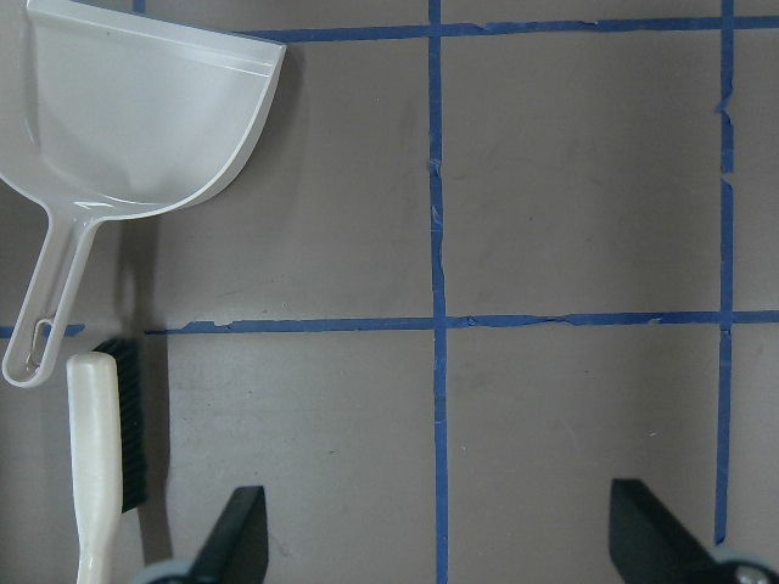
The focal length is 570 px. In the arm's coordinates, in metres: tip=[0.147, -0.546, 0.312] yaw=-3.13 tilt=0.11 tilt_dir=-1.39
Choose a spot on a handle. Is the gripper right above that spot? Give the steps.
Handle: at (41, 323)
Spot straight below the gripper: (415, 361)
Gap right in the picture ≈ -0.267 m
Gap up in the picture ≈ 0.043 m
Picture right, in the arm's axes = (cos(yaw), sin(yaw)) = (cos(-3.13), sin(-3.13)) = (-1.000, -0.012)
Picture up, in the arm's axes = (-sin(yaw), cos(yaw)) = (0.012, -1.000)
Move = gap right × picture right + gap up × picture up = -0.267 × (-1.000, -0.012) + 0.043 × (0.012, -1.000) = (0.268, -0.040) m
New position = tip + move = (0.147, -0.546) + (0.268, -0.040) = (0.415, -0.586) m
Length of the move = √(0.268² + (-0.040)²) = 0.271 m
Lined up (within 0.02 m)? 0.271 ≥ 0.02, so no
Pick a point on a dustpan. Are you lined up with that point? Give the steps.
Dustpan: at (134, 114)
Spot straight below the gripper: (415, 361)
Gap right in the picture ≈ -0.226 m
Gap up in the picture ≈ 0.210 m
Picture right, in the arm's axes = (cos(yaw), sin(yaw)) = (cos(-3.13), sin(-3.13)) = (-1.000, -0.012)
Picture up, in the arm's axes = (-sin(yaw), cos(yaw)) = (0.012, -1.000)
Move = gap right × picture right + gap up × picture up = -0.226 × (-1.000, -0.012) + 0.210 × (0.012, -1.000) = (0.229, -0.207) m
New position = tip + move = (0.147, -0.546) + (0.229, -0.207) = (0.376, -0.753) m
Length of the move = √(0.229² + (-0.207)²) = 0.309 m
Lined up (within 0.02 m)? 0.309 ≥ 0.02, so no
